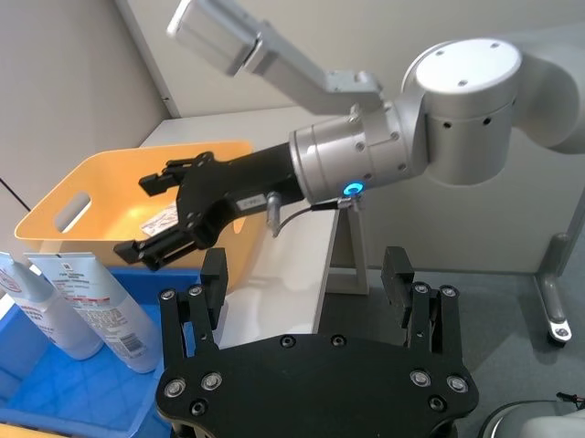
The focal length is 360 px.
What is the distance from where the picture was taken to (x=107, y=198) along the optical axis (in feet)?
1.784

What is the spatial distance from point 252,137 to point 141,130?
0.283 meters

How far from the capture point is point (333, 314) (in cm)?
118.3

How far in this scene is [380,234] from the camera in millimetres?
1055

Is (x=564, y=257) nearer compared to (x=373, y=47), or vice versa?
(x=373, y=47)

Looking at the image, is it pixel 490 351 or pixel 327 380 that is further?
pixel 490 351

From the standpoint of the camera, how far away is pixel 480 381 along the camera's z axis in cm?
96.2

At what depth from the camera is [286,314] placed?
1.448 ft

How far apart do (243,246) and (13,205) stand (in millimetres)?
424

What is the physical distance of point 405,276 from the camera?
163mm

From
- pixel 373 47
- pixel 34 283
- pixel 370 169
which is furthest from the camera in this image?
pixel 373 47

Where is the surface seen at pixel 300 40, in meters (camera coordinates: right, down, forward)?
(0.017, -0.369, 0.736)

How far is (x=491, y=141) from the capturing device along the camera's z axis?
0.223 meters

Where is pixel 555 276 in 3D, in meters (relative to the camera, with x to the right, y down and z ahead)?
(0.763, 0.167, 1.030)

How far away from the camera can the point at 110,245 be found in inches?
15.85

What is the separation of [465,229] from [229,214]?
88.9 cm

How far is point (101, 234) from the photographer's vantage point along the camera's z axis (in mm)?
530

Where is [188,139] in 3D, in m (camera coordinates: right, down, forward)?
(-0.236, -0.184, 0.821)

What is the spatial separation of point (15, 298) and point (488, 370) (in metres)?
1.080

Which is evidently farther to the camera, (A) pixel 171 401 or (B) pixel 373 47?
(B) pixel 373 47

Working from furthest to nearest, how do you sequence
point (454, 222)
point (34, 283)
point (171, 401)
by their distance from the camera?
point (454, 222)
point (34, 283)
point (171, 401)

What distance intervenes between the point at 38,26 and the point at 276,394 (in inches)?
29.09

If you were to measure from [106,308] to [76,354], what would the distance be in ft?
0.491
